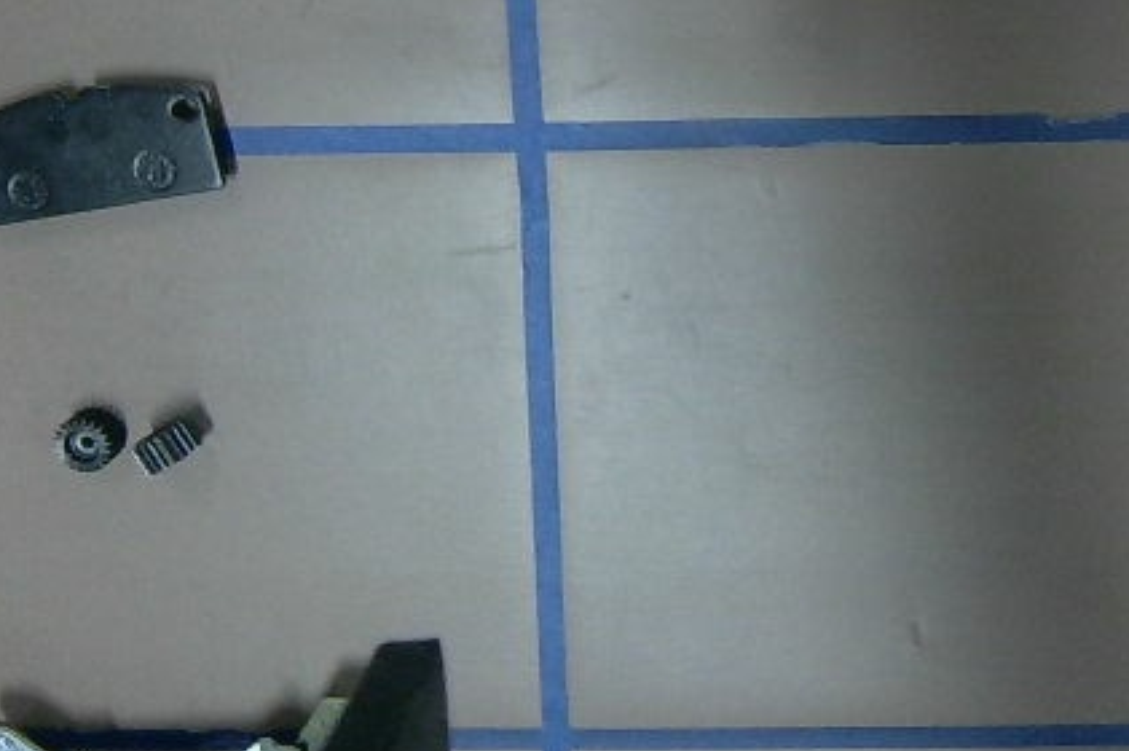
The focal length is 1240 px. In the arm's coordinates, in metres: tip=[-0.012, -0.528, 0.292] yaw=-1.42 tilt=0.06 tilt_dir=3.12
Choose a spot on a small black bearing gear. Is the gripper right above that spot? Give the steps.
Small black bearing gear: pixel (89, 438)
Spot straight below the gripper: (769, 238)
Offset right in the image ≈ -0.249 m
Offset up in the image ≈ -0.069 m
Image right, in the arm's axes = (cos(yaw), sin(yaw)) = (cos(-1.42), sin(-1.42)) = (0.150, -0.989)
Image up, in the arm's axes = (-sin(yaw), cos(yaw)) = (0.989, 0.150)
Move = offset right × image right + offset up × image up = -0.249 × (0.150, -0.989) + (-0.069) × (0.989, 0.150) = (-0.106, 0.236) m
New position = tip + move = (-0.012, -0.528) + (-0.106, 0.236) = (-0.118, -0.292) m
Distance to move = √((-0.106)² + 0.236²) = 0.259 m
Lined up (within 0.02 m)? 0.259 ≥ 0.02, so no
